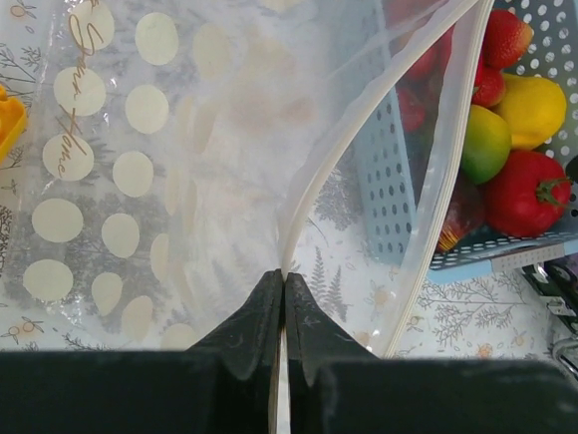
- Quick one: depth of the point at (x=559, y=283)? Roughly is fine.
- Roughly 16 inches.
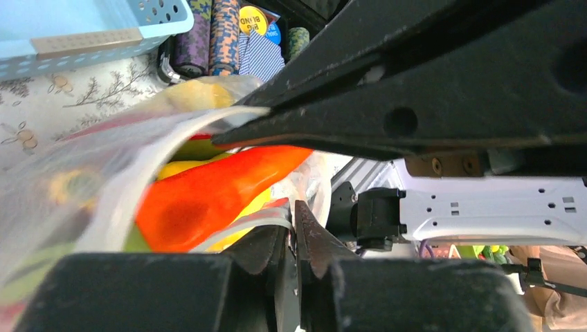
- Quick one: depth of the point at (x=522, y=218)? Roughly is fine.
- Roughly 13 inches.
